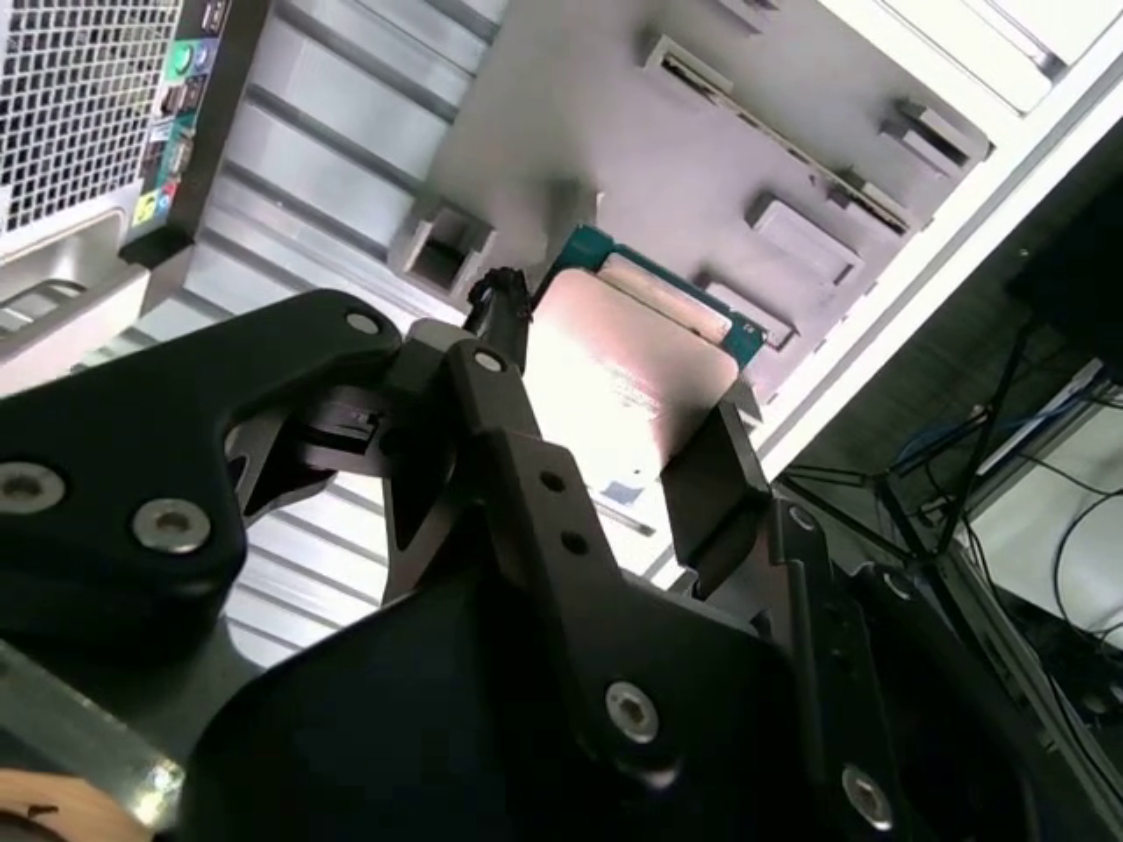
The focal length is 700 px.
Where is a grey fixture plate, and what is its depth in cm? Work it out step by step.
Position in the image: (564, 104)
Opposite edges: (490, 53), (896, 253)
Size in the image = √((896 - 490)² + (253 - 53)²) = 453 px
Actual size ≈ 21.7 cm
Distance = focal length · actual size / size in the image = 700 · 21.7 / 453 = 33.5 cm
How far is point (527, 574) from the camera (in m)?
0.075
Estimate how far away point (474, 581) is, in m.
0.081
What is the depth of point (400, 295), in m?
0.374
